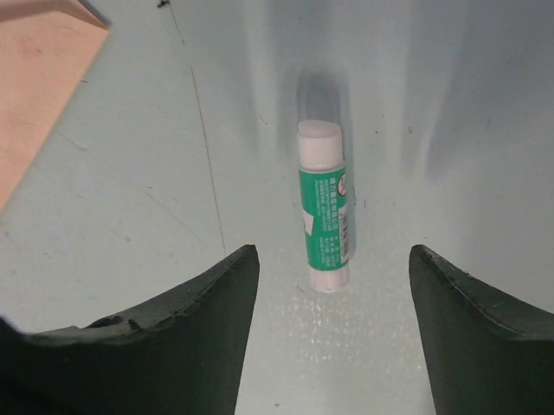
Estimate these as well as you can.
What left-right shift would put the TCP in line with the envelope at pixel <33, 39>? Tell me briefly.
My estimate is 12 cm left.
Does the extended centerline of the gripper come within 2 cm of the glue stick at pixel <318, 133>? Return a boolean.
false
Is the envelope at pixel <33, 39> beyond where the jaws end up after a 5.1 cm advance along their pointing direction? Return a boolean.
true
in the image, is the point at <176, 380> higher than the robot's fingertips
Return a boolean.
False.
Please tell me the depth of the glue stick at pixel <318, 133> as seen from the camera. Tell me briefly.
It's about 14 cm away.
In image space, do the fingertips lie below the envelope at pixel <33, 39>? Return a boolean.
True.
